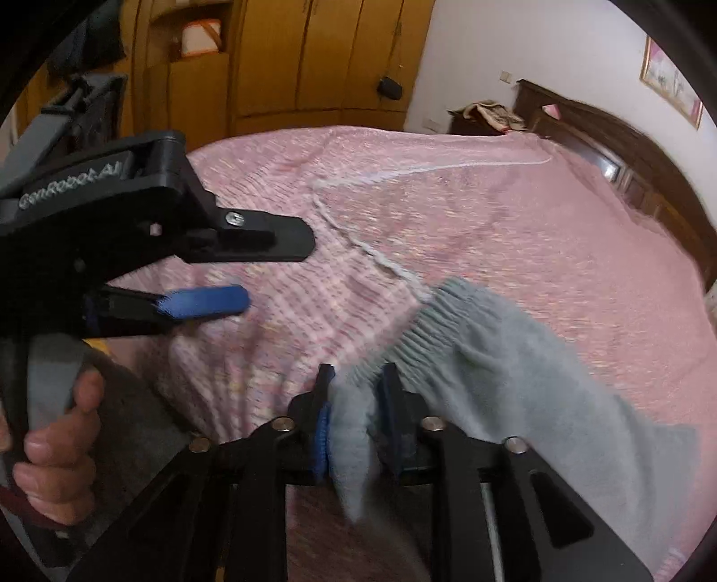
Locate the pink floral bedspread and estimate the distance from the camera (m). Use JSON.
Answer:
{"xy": [492, 214], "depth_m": 0.262}

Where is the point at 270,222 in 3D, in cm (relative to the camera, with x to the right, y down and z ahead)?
(-3.5, -3.0, 10.0)

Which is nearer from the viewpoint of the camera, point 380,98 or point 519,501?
point 519,501

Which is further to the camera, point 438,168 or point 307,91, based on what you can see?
point 307,91

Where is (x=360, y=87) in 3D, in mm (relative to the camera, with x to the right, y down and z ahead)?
(13, -1681, 1698)

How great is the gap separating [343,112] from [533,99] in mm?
1573

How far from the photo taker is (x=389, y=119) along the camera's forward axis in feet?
6.928

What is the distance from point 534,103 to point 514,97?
7.83 inches

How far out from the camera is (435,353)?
119 mm

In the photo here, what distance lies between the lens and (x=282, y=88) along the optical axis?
1.345 meters

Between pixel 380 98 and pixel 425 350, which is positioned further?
pixel 380 98

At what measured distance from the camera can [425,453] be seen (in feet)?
0.217

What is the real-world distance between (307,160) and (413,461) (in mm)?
307

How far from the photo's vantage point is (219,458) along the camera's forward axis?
0.061 meters

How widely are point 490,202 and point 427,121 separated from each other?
8.646 ft

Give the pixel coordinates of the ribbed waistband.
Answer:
[416,331]

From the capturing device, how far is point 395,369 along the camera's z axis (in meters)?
0.105

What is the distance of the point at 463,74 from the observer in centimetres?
174.2

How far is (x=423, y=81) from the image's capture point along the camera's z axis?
6.656ft
